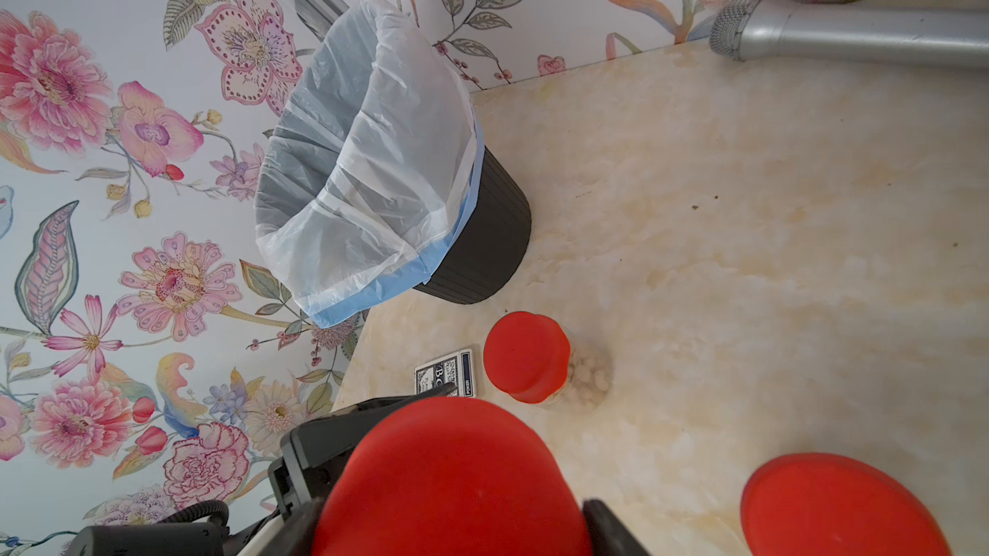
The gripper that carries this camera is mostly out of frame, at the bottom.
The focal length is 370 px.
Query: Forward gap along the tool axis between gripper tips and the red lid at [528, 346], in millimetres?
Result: Estimated 197mm.
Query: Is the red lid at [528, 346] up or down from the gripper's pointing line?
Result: Move down.
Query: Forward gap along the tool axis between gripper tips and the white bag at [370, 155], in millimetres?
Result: Estimated 245mm.
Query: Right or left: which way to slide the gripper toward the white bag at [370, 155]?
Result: Left, as far as I can tell.
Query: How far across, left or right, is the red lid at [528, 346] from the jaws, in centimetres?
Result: From here, 6.0cm to the right.
